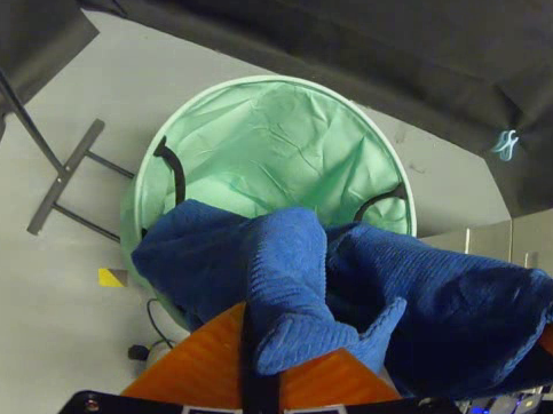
**I'm wondering how far the green hamper at pixel (267, 140) is from pixel (490, 60). Use inches. Round it. Digits only.**
25

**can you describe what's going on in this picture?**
a gripper with orange fingers is holding a blue ribbed cloth over a round, light green fabric hamper. the hamper stands on a pale grey floor, with dark sheeting along the top and a dark metal stand on the left. a small light blue object lies on the dark sheeting at the right.

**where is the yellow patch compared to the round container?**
it's on the floor, just to the left of the round container.

**Depth check: which is nearer the camera, pixel (16, 7) or pixel (10, 78)?**
pixel (16, 7)

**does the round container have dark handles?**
yes, there are dark handles on it.

